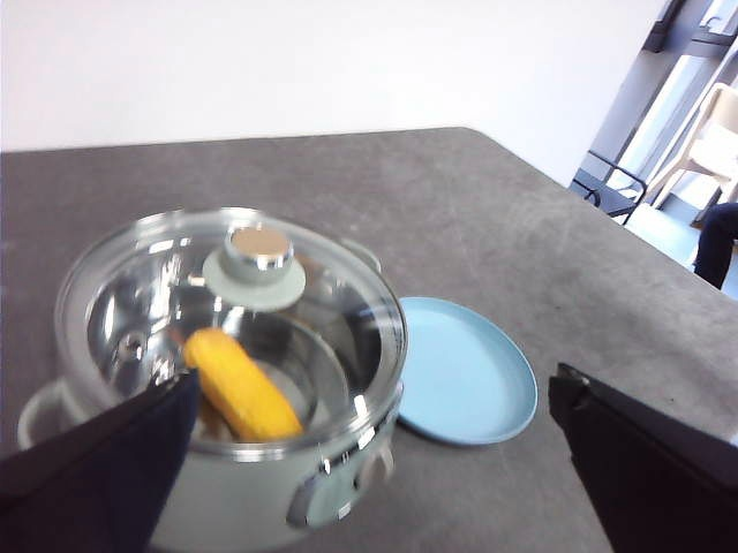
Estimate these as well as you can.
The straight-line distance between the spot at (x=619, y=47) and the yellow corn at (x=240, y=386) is 1.429 m.
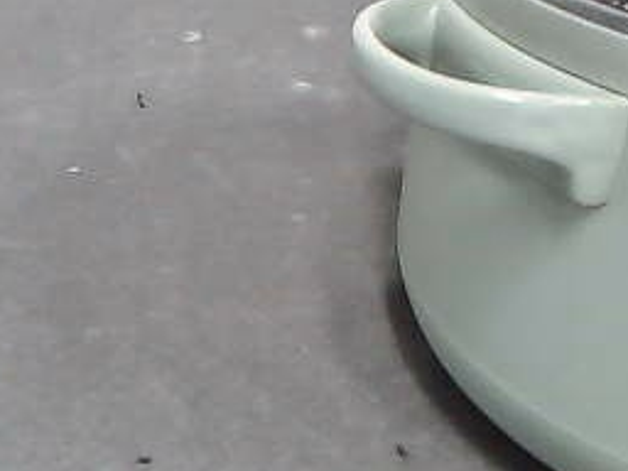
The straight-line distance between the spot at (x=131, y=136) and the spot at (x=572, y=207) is 0.272 m.
